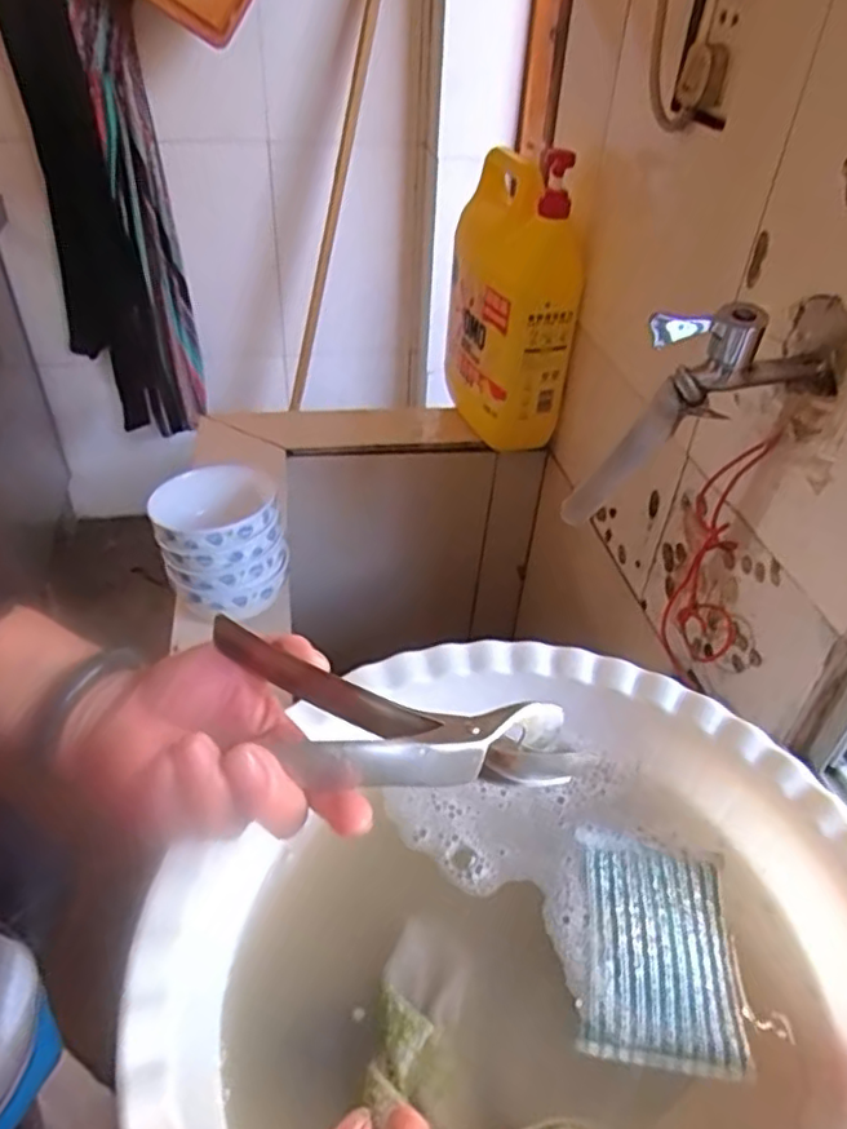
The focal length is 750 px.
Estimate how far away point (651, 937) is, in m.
0.41
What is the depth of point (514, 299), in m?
0.83
